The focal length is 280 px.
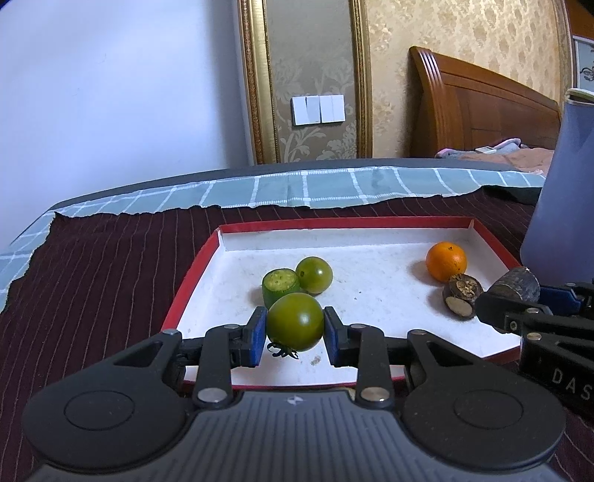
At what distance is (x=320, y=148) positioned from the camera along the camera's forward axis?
85.6 cm

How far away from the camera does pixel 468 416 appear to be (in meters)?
0.044

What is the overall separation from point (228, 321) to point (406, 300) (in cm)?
16.2

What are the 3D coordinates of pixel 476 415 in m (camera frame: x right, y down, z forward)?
(0.041, 0.038, 0.044)

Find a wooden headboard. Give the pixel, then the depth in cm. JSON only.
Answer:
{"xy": [482, 108], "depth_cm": 92.3}

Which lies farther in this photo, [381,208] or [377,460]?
[381,208]

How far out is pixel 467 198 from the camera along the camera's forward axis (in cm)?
40.3

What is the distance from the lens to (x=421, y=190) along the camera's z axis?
452 millimetres

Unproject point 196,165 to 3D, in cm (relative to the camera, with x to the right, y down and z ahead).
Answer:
(-31.8, -26.5, 84.8)

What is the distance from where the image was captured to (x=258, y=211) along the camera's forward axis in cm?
40.4

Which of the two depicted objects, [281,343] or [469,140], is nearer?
[281,343]

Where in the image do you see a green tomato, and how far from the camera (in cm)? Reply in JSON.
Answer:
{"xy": [296, 322], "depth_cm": 13.5}

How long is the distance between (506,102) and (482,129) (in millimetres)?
336

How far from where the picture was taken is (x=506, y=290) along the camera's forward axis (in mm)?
122

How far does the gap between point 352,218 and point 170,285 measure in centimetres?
21.5

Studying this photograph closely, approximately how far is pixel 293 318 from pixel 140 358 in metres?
0.077

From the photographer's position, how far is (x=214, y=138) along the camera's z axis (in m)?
0.821

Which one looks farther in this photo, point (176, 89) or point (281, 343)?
point (176, 89)

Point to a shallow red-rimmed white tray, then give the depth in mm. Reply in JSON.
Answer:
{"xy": [375, 221], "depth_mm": 304}

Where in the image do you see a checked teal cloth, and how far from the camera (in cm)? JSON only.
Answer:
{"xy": [297, 187], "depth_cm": 48.4}

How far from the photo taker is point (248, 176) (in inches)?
21.43
